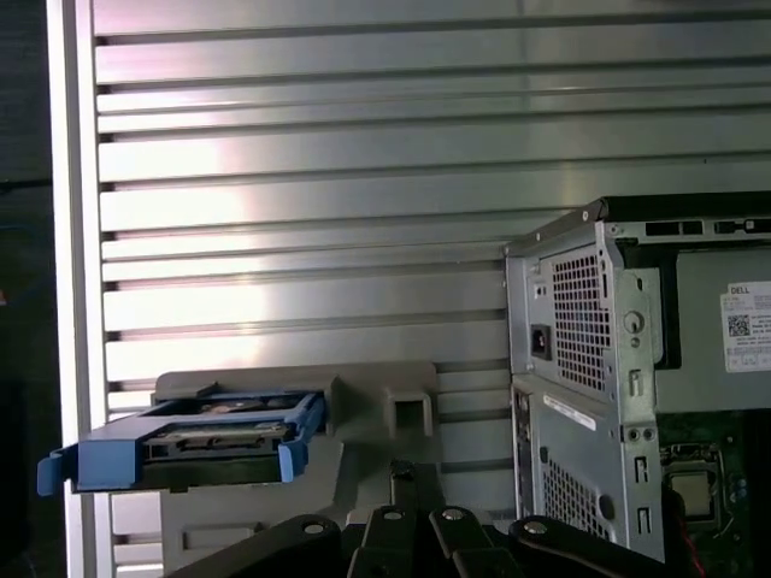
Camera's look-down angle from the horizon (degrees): 87 deg
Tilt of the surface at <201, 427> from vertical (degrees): 2 deg
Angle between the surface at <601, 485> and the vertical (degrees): 1 deg
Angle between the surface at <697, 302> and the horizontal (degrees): 0 deg
